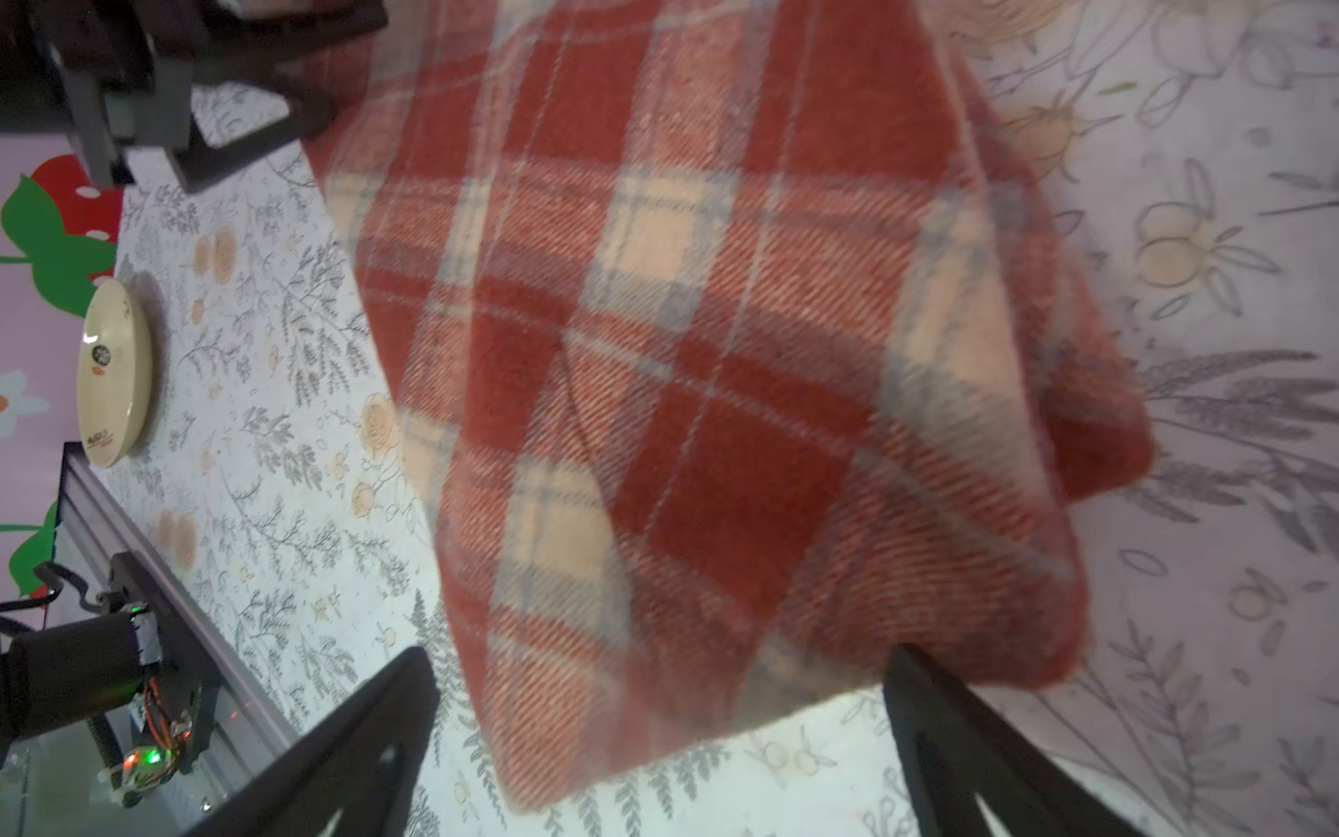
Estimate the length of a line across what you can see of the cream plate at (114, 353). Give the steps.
Physical size ≈ 14.5 cm
Edges: (114, 280), (114, 462)
Apparent size = 462 − 280 = 182 px
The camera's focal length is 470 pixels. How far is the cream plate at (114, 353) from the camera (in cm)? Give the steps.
Depth = focal length × physical size / apparent size = 470 × 14.5 / 182 = 37.4 cm
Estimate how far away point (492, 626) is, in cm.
13.3
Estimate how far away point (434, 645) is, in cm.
21.3
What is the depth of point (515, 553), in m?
0.133
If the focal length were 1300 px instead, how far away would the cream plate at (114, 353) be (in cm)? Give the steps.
Depth = focal length × physical size / apparent size = 1300 × 14.5 / 182 = 103.6 cm
